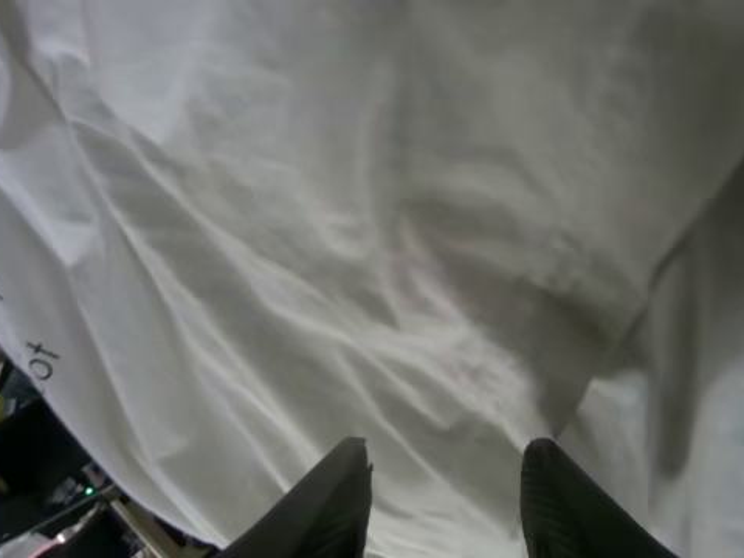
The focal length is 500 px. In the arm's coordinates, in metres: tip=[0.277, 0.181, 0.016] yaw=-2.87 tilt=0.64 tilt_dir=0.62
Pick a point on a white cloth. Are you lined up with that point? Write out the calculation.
White cloth: pixel (327, 210)
Going straight down, the gripper lands at: (517, 371)
Offset right in the picture ≈ -0.057 m
Offset up in the picture ≈ 0.024 m
Picture right, in the arm's axes = (cos(yaw), sin(yaw)) = (cos(-2.87), sin(-2.87)) = (-0.963, -0.268)
Picture up, in the arm's axes = (-sin(yaw), cos(yaw)) = (0.268, -0.963)
Move = offset right × picture right + offset up × picture up = -0.057 × (-0.963, -0.268) + 0.024 × (0.268, -0.963) = (0.061, -0.008) m
New position = tip + move = (0.277, 0.181) + (0.061, -0.008) = (0.338, 0.173) m
Length of the move = √(0.061² + (-0.008)²) = 0.062 m
Lined up (within 0.02 m)? 0.062 ≥ 0.02, so no
